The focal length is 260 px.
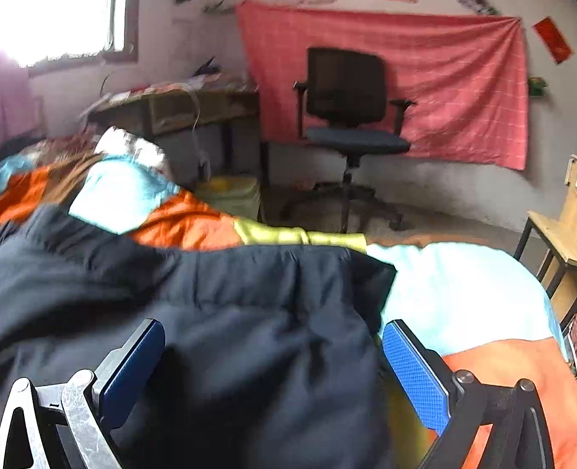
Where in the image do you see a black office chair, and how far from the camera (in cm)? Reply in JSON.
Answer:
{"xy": [346, 105], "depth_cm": 130.4}

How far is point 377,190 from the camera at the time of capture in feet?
5.469

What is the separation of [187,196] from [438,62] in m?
1.583

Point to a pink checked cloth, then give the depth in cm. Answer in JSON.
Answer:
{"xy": [448, 79], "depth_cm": 114.8}

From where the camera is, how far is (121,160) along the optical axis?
47.6 centimetres

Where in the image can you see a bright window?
(33,7)

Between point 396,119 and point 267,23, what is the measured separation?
102.6 cm

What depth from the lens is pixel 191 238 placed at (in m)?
0.387

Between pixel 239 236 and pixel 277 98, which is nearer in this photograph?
pixel 239 236

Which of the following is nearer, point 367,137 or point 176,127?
point 176,127

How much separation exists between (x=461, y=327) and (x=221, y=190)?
0.850 m

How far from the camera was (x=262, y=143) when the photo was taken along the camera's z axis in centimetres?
174.6

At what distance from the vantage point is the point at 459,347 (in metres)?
0.209

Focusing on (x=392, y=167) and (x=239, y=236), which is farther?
(x=392, y=167)

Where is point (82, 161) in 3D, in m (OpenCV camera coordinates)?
(-0.478, -0.180, 0.454)

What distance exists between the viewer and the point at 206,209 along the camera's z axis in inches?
19.29

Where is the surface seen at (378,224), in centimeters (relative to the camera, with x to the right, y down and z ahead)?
(52.1, -6.2, 145.2)

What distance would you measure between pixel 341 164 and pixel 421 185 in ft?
1.823

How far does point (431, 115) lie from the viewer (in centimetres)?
130.5

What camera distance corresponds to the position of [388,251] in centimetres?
35.0
